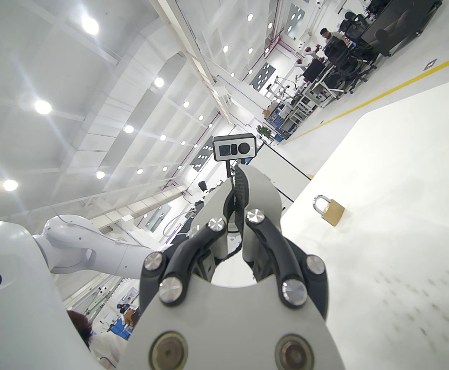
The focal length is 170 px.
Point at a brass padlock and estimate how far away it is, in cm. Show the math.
Position in the image: (332, 212)
Endpoints: (321, 216), (334, 200)
Size in pixels = √((334 − 321)² + (216 − 200)²) = 21 px
True size ≈ 4.3 cm
Depth = focal length × true size / size in pixels = 170 × 4.3 / 21 = 34.8 cm
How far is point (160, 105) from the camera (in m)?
4.281
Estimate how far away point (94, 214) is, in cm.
461.6
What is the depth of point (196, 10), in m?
3.249
